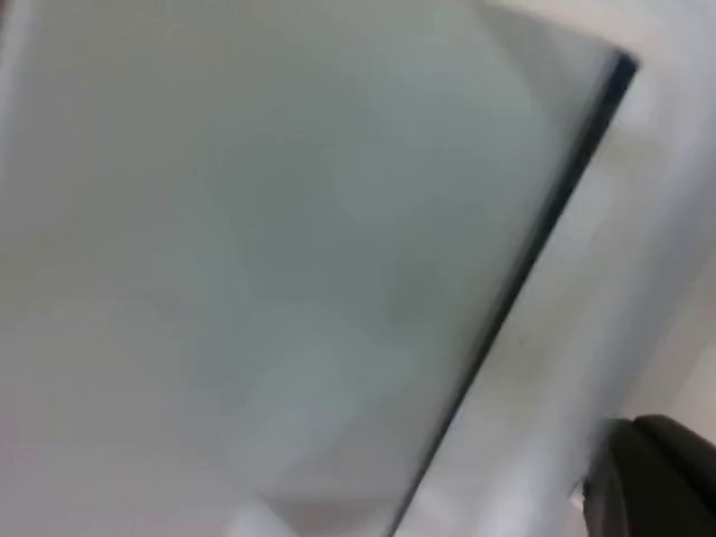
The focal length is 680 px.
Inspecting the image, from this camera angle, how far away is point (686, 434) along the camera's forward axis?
0.109 meters

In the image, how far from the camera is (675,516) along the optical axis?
86 mm

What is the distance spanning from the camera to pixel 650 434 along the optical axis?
10.9 centimetres

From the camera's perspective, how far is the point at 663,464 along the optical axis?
9.9 cm

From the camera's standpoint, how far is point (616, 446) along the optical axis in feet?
0.346

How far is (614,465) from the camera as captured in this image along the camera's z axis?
0.333 ft
